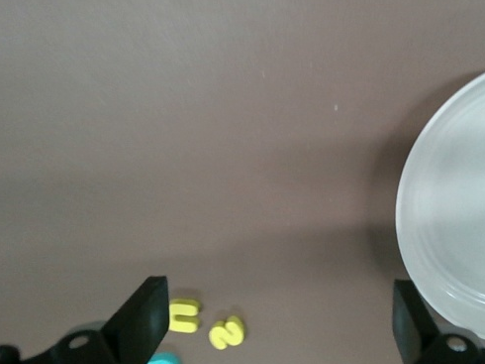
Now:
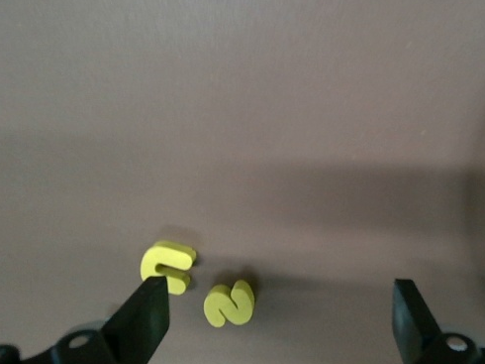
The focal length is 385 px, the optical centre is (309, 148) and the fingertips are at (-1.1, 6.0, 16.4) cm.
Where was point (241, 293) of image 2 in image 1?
[232, 324]
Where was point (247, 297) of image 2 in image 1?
[238, 326]
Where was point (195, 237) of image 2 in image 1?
[196, 292]
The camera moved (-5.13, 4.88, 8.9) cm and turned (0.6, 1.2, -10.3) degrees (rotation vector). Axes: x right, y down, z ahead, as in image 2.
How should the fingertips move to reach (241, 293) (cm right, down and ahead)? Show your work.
Match in image 1: (232, 324)
Lens distortion: small
Corrected for the turn = (232, 324) rotated by (-0.6, -1.2, 10.3) degrees = (192, 312)
Parallax in x = 192 - 241 = -49 px
Pixels from centre = 192 - 309 = -117 px
Depth = (focal length * move right - pixels from centre * move ahead) / parallax = (385 * (-5.13) - (-117) * 8.9) / (-49) = (-1975.05 - (-1041.3)) / (-49) = -933.75 / (-49) = 19.1 cm
Right of the camera = (x - centre x) * depth / focal length = (241 - 309) * 19.1 / 385 = -3.4 cm
Down from the camera = (y - centre y) * depth / focal length = (293 - 148) * 19.1 / 385 = 7.2 cm
From the fingertips = (right, down, depth) - fingertips = (-3.4, 7.2, 19.1) - (-1.1, 6.0, 16.4) = (-2.3, 1.2, 2.7) cm
Between the fingers? no
